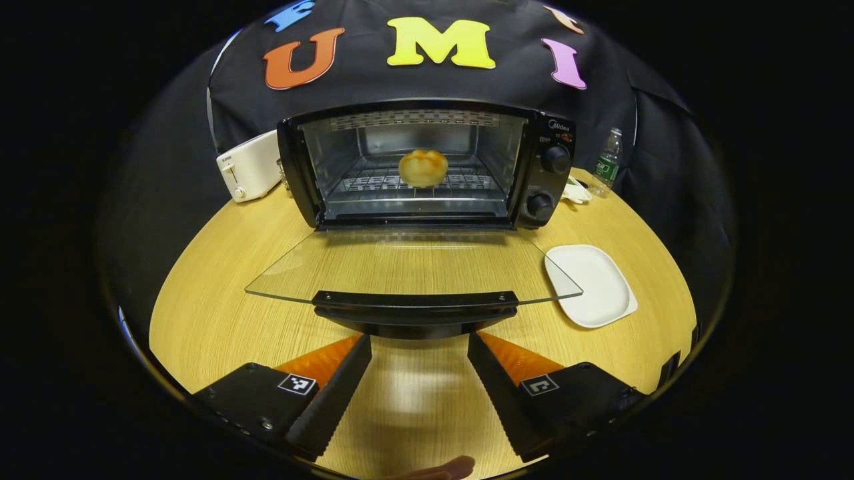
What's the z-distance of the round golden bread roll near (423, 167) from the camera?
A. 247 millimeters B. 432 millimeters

A

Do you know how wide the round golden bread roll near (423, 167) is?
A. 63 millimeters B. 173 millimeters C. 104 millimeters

A

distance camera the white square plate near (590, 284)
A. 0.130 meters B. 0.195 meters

B

